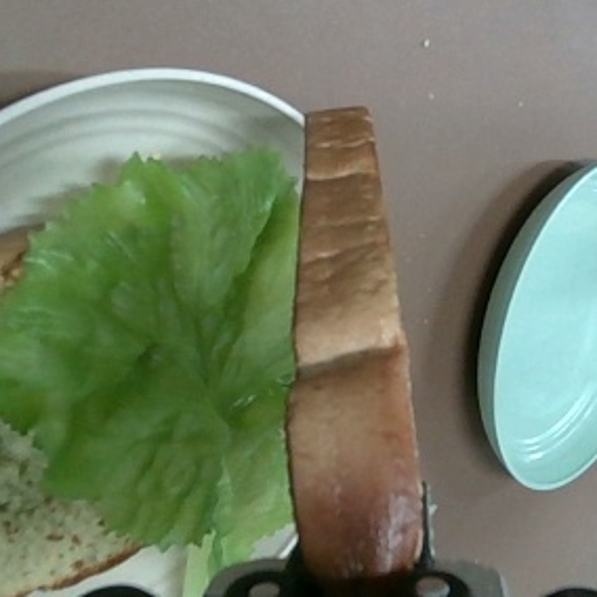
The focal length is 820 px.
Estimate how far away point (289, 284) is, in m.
0.26
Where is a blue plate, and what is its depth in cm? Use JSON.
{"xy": [574, 314], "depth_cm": 51.1}
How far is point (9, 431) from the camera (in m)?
0.23
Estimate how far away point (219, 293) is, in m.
0.25
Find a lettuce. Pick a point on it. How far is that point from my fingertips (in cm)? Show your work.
Where the fingertips would meet: at (369, 527), depth: about 16.4 cm
Lettuce: at (141, 337), depth: about 23.4 cm
Ahead = object depth - fingertip depth = 23.4 - 16.4 = 7.0 cm
Right of the fingertips: about -7.0 cm
Down from the fingertips: about -2.8 cm
Distance = sqrt(ahead^2 + right^2 + down^2) = sqrt(7.0^2 + (-7.0)^2 + (-2.8)^2) = 10.3 cm
